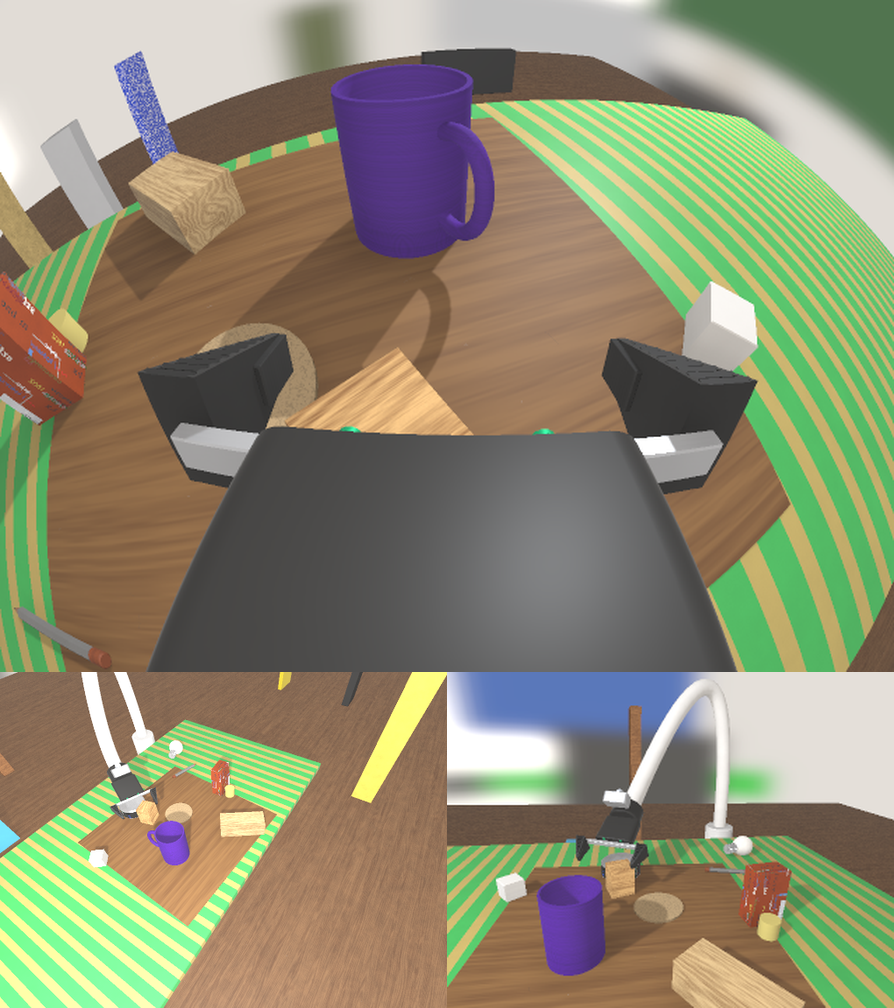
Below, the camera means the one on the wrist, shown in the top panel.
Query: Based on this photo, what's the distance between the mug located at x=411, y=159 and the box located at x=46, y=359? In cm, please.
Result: 26.1
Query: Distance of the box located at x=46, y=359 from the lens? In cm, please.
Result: 13.2
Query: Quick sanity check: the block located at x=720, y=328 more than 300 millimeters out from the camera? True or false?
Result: False
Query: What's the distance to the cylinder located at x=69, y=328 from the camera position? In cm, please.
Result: 16.8
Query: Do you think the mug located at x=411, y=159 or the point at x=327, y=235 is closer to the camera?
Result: mug located at x=411, y=159
